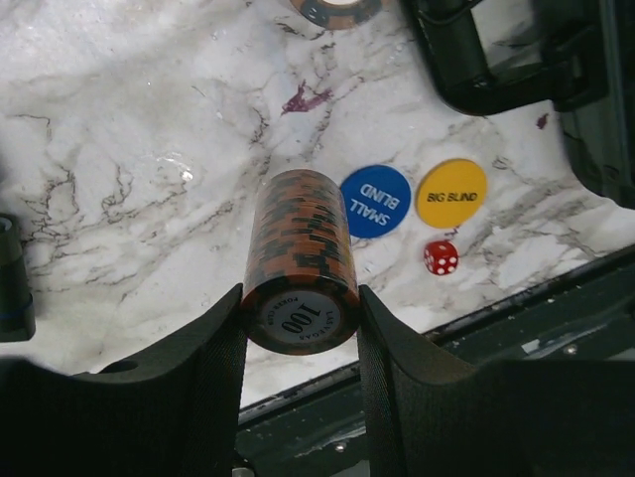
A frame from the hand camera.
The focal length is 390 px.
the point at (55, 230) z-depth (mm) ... 212
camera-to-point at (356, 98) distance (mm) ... 206
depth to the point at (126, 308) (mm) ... 249
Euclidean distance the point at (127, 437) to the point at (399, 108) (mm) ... 201
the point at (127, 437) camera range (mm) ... 56
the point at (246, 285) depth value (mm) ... 125
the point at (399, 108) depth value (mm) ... 214
